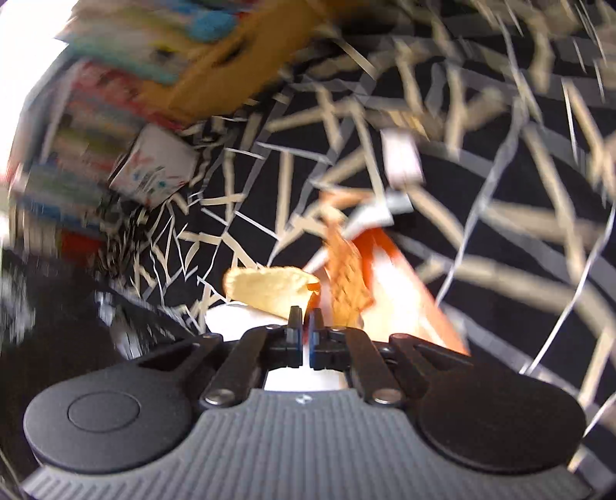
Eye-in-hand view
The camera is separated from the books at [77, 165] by 37.7 cm.
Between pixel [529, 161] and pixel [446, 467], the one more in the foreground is pixel [446, 467].
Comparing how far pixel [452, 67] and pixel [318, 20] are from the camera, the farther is pixel [318, 20].
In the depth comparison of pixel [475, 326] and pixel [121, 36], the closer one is pixel [475, 326].
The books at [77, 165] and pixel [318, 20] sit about 45.1 cm from each other.
